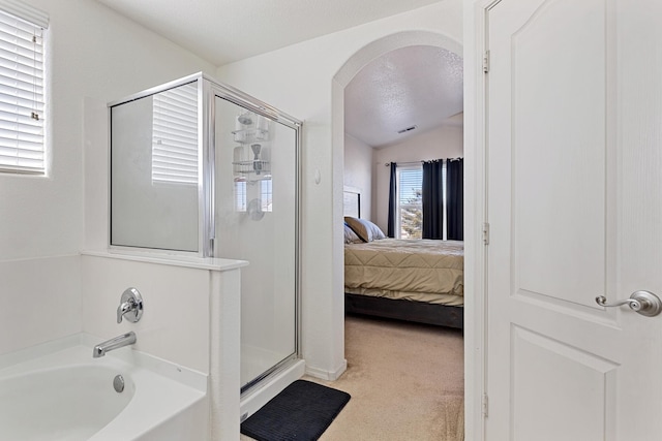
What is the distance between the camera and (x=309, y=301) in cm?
233

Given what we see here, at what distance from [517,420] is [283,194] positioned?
176cm

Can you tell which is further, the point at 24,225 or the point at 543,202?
the point at 24,225

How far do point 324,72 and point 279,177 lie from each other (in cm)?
82

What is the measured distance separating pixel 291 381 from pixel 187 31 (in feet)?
8.32

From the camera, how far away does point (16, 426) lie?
1370mm

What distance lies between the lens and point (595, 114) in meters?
0.98

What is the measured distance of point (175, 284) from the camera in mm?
1452

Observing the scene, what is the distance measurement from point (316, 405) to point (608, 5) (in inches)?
87.2

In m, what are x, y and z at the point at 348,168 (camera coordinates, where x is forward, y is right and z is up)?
(5.51, 0.30, 0.90)

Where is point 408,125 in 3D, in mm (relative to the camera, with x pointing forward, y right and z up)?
(5676, 1389, 1715)

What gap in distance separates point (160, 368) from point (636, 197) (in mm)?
1919

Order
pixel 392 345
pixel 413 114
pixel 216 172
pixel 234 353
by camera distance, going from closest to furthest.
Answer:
pixel 234 353, pixel 216 172, pixel 392 345, pixel 413 114

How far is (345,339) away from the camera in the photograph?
3.02 meters

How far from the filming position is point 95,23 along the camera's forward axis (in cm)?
188

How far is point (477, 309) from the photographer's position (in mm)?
1402

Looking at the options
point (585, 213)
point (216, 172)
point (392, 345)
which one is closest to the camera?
point (585, 213)

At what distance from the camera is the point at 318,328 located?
7.52 ft

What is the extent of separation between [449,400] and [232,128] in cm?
215

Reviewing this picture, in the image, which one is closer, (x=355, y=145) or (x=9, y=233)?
(x=9, y=233)

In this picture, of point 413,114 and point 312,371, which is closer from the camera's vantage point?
point 312,371

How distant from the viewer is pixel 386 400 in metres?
1.99

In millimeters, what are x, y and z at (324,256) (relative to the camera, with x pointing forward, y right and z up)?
(2268, -48, -261)
